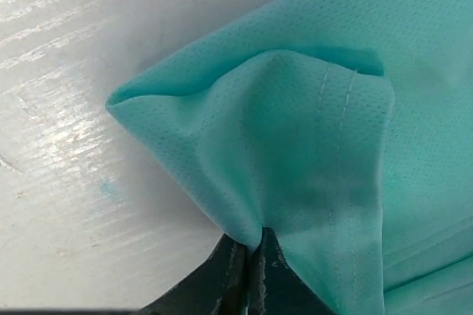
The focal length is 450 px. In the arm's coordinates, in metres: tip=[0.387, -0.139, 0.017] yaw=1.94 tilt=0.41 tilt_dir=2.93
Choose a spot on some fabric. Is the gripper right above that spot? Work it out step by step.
Fabric: at (427, 114)
Going straight down, the gripper lands at: (251, 225)
Offset right in the picture ≈ 0.057 m
Offset up in the picture ≈ 0.037 m
Picture right, in the arm's axes = (cos(yaw), sin(yaw)) = (cos(1.94), sin(1.94)) = (-0.361, 0.933)
Picture up, in the arm's axes = (-sin(yaw), cos(yaw)) = (-0.933, -0.361)
Move = offset right * picture right + offset up * picture up = 0.057 * (-0.361, 0.933) + 0.037 * (-0.933, -0.361) = (-0.055, 0.040) m
New position = tip + move = (0.387, -0.139) + (-0.055, 0.040) = (0.332, -0.099) m
Distance to move = sqrt((-0.055)^2 + 0.040^2) = 0.068 m
Lined up (within 0.02 m)? 0.068 >= 0.02, so no
